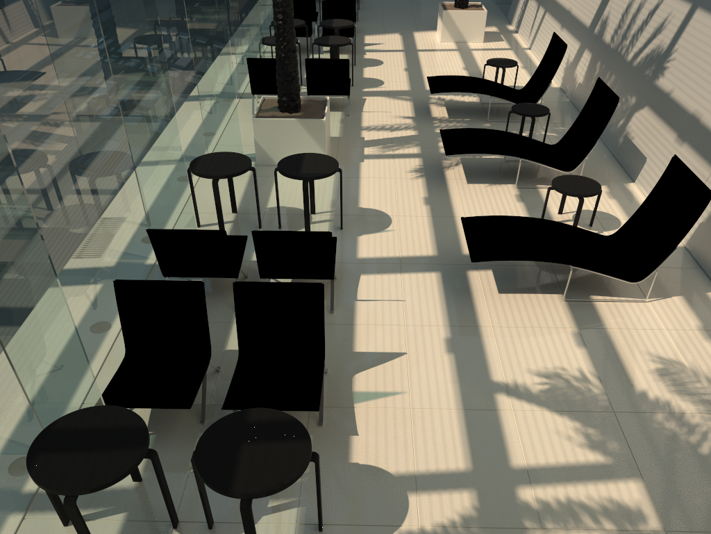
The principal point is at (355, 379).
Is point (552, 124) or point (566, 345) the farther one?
point (552, 124)

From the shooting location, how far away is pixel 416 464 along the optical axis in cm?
447

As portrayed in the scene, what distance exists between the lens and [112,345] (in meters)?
5.49

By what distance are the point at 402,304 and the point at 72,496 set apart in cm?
365

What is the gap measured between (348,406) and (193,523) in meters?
1.54

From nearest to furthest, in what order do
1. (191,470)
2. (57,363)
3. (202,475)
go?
(202,475)
(57,363)
(191,470)

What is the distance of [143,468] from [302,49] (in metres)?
12.2

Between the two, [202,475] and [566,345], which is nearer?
[202,475]

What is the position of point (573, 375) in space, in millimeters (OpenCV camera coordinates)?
(1886, -40, 5229)

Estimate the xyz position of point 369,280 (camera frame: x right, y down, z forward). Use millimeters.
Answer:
(149, -1039, 6348)

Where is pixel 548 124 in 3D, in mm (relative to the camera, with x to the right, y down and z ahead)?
(3175, -4182, 9941)

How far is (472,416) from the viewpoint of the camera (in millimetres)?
4847

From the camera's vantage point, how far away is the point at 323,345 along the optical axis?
492 centimetres

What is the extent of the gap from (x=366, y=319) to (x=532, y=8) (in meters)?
12.1

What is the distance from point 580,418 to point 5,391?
415 centimetres

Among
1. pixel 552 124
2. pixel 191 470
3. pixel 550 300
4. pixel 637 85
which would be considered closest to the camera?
pixel 191 470

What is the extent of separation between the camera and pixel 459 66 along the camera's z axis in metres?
12.5

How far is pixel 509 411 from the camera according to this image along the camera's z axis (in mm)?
4892

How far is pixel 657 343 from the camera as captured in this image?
5.57 meters

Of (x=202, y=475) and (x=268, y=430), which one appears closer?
(x=202, y=475)

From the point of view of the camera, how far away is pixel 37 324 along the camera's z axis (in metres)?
3.70

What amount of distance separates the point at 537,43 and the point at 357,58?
395 cm

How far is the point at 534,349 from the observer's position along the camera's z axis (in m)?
5.49
